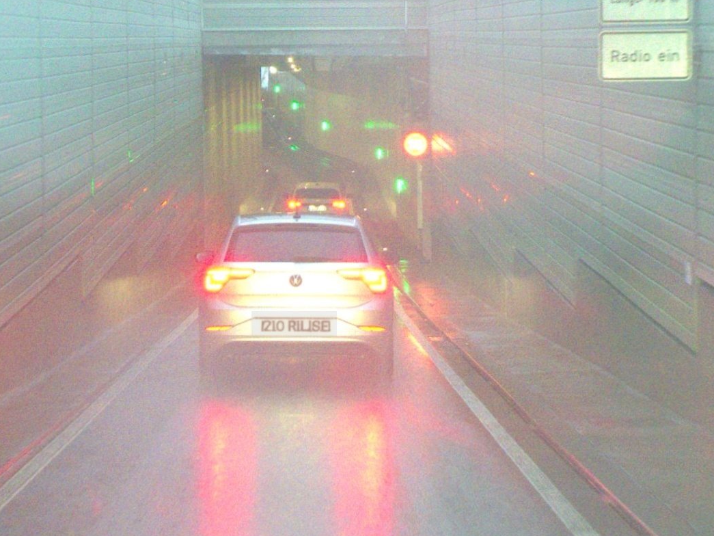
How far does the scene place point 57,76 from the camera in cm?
1999

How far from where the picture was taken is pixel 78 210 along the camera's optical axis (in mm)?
21600

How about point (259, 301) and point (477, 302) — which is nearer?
point (477, 302)

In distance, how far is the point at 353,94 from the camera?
15.1 metres

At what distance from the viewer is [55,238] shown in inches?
775

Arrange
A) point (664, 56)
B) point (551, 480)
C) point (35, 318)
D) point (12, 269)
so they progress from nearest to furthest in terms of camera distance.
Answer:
point (551, 480), point (664, 56), point (12, 269), point (35, 318)

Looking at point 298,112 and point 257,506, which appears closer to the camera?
point 298,112

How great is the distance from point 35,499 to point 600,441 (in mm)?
4438

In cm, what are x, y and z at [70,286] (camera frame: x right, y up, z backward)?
(-255, -16, -2076)

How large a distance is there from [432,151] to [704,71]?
5.95 feet

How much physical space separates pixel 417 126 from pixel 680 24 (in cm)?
181

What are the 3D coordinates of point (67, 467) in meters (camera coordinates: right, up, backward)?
(-1.69, -1.15, -13.64)

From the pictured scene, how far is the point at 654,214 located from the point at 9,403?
202 inches

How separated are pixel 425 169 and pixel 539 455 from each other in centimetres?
198

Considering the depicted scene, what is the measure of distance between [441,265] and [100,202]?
903cm

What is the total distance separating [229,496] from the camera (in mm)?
19102

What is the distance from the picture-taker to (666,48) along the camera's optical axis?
15.0m

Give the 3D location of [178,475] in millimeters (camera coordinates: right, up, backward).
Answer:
(-1452, -1675, -19057)

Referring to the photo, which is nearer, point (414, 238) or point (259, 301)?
point (414, 238)

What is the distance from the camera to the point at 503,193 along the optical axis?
15144mm

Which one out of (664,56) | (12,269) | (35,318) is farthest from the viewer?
(35,318)

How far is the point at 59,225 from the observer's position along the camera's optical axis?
1999 centimetres

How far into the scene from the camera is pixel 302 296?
63.2 ft
